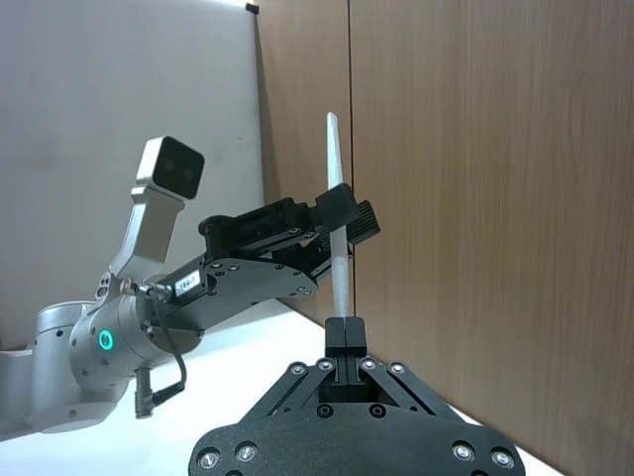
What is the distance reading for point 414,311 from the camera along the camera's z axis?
55.0cm

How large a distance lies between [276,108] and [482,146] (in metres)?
0.51

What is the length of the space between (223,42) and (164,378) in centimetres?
67.4

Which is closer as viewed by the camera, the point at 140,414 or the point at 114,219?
the point at 140,414

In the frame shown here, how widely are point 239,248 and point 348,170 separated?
471 millimetres

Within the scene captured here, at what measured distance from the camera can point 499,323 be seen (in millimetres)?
433

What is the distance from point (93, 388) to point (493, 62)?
1.506ft

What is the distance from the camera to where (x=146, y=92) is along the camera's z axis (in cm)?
76.2

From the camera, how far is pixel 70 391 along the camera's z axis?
271 mm

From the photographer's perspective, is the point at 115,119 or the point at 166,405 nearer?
the point at 166,405

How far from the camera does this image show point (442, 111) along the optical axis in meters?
0.46

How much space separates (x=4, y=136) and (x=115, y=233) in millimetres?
241

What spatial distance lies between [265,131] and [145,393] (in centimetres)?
71.9

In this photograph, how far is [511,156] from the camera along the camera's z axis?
39.4 centimetres

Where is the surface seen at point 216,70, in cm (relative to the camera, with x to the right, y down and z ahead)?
(-21.9, -35.7, 82.7)

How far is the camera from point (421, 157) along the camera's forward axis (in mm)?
498

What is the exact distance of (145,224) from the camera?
0.29 meters

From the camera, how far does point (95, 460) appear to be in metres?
0.45

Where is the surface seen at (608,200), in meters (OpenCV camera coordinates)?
(0.245, -0.031, 0.325)

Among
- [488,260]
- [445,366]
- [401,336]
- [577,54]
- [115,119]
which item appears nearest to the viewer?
[577,54]

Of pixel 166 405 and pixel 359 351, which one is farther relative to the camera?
pixel 166 405

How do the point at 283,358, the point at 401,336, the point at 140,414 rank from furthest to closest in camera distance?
the point at 283,358
the point at 401,336
the point at 140,414

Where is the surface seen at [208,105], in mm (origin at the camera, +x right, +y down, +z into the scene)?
(-237, -284, 831)
